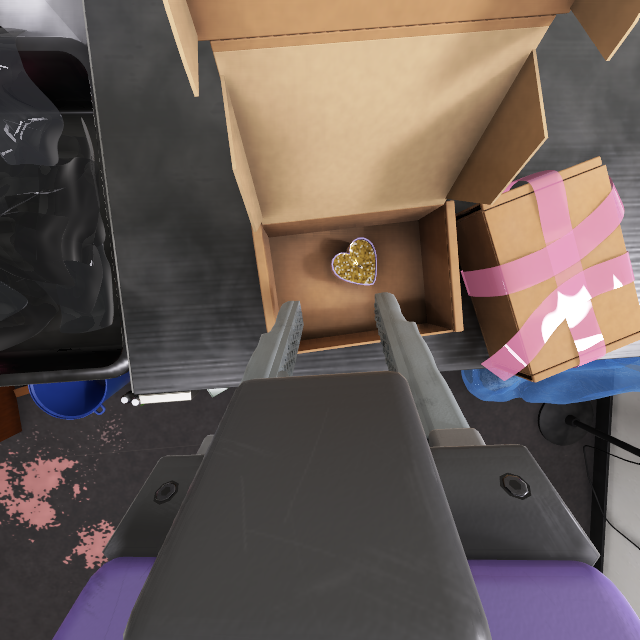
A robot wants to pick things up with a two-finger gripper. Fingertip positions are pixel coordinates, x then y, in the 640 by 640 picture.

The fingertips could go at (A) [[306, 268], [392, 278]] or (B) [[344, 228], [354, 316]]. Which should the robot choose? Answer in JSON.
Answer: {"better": "A", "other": "blocked"}

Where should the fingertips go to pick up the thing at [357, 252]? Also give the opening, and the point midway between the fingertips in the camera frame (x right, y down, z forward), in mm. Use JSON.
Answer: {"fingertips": [[321, 264], [378, 260]], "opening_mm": 51, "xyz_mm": [27, -50, 245]}

